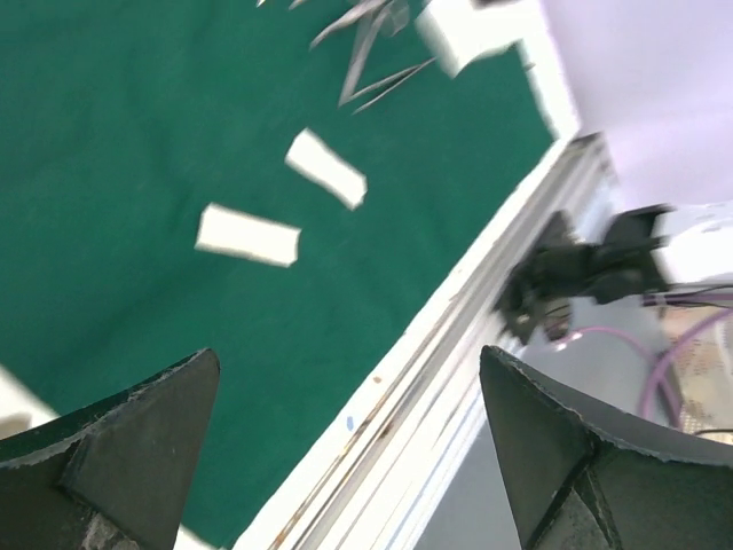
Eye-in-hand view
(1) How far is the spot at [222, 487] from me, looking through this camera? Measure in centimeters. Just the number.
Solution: 28.1
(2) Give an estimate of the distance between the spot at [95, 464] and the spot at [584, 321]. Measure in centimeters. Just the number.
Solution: 66.2
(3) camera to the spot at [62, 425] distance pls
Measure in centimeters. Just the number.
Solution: 8.5
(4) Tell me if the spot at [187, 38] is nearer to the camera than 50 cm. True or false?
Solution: true
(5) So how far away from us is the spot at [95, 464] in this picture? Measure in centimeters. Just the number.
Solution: 8.0
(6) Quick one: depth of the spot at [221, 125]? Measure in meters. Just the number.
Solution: 0.294
